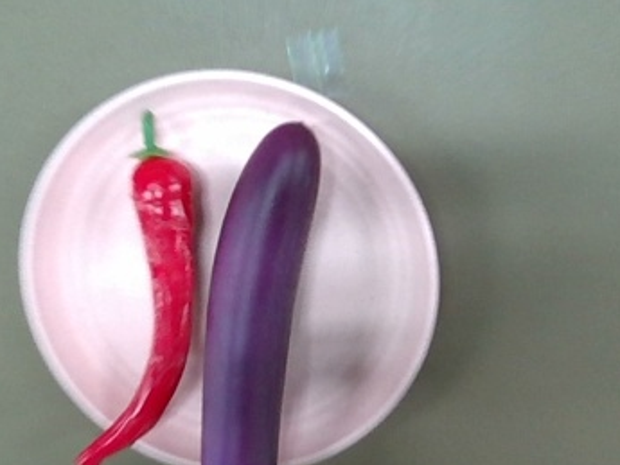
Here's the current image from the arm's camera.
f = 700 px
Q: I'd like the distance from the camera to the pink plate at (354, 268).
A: 337 mm
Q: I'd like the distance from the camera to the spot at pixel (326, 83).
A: 330 mm
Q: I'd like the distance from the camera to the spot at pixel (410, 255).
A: 324 mm
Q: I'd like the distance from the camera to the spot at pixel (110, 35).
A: 331 mm
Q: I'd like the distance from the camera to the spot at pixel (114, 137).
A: 323 mm
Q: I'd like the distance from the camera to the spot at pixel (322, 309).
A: 343 mm
